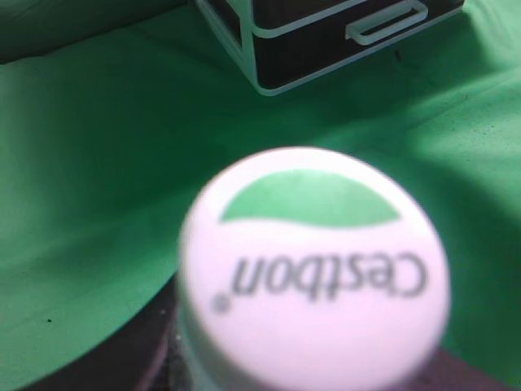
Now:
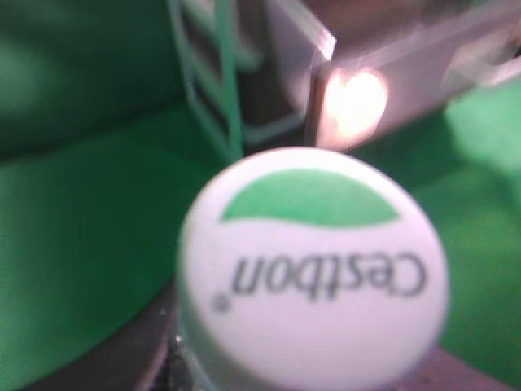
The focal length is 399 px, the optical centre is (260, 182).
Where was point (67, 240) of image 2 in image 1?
[78, 138]
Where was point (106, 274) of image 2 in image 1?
[119, 172]
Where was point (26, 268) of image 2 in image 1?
[40, 163]
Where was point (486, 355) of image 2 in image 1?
[491, 255]
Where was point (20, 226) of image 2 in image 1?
[30, 123]
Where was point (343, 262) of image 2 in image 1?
moved
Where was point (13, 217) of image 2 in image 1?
[22, 114]
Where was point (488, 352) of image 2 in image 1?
[494, 252]
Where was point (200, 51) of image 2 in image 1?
out of view
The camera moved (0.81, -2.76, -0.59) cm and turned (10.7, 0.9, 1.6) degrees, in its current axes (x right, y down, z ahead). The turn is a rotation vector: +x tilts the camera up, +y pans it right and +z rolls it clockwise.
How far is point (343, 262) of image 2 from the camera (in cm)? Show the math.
Match in image 1: it moved, so can't triangulate
Depth ≈ 6.3 cm
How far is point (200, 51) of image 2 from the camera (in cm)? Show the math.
Match in image 1: out of view, so can't triangulate
Depth ≈ 52.2 cm
